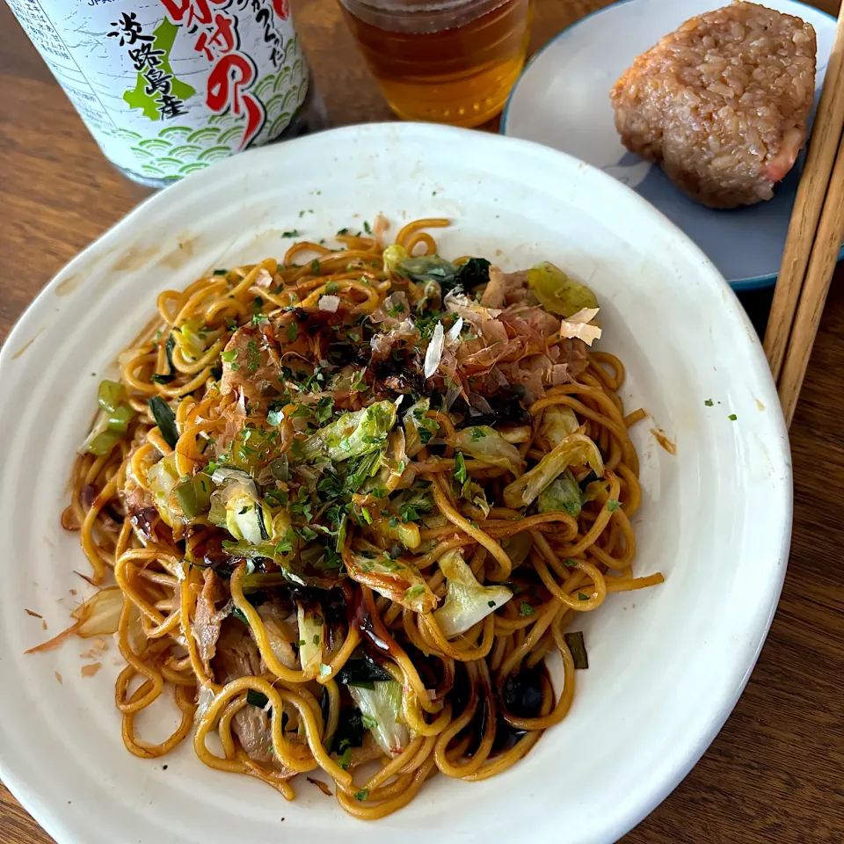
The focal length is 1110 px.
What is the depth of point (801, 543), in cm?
35.4
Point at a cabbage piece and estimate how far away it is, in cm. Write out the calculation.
Pixel: (553, 469)
Opposite edges: (504, 500), (593, 443)
Apparent size = sqrt((593 - 504)^2 + (500 - 443)^2) = 106 px
Physical size ≈ 3.2 cm
Distance from the camera = focal length * physical size / apparent size = 1110 * 3.2 / 106 = 33.5 cm
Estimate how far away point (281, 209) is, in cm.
40.1
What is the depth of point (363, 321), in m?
0.360
